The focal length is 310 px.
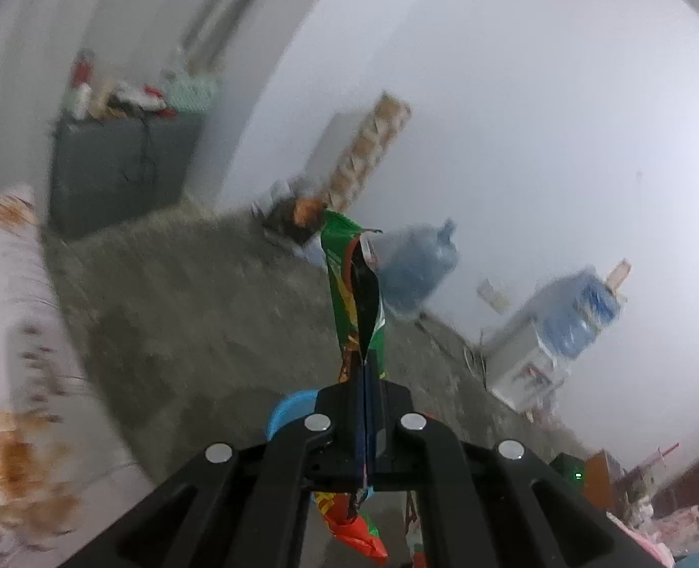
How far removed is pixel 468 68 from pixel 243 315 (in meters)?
1.429

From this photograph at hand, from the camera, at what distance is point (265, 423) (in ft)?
2.354

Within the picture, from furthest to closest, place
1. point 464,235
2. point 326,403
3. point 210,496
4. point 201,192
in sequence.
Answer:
point 464,235 > point 201,192 > point 326,403 > point 210,496

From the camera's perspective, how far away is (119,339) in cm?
64.0

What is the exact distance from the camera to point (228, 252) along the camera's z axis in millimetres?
1138

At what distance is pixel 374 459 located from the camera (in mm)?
72

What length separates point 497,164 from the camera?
4.061ft

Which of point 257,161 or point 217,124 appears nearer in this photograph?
point 217,124

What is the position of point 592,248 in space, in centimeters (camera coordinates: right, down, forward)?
(116.2, -17.3, 115.7)

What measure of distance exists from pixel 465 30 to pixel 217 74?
1.136 meters

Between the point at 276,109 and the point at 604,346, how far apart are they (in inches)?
75.39

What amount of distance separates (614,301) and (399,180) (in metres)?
1.165

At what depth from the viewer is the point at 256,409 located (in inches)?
29.05

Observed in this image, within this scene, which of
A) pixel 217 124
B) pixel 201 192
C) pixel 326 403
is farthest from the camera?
pixel 201 192

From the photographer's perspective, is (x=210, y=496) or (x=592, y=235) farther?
(x=592, y=235)

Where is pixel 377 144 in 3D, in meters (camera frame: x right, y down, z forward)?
(0.119, -0.603, 1.246)

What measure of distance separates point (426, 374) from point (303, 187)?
1.079m

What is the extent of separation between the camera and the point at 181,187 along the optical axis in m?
1.101

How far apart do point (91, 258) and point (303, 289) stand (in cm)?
81.1

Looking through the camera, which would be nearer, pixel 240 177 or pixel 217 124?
pixel 217 124

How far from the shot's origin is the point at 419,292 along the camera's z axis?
1419 mm

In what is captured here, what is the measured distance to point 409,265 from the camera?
1.379 meters

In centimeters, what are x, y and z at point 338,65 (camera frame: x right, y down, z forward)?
(-5.5, -98.4, 115.7)
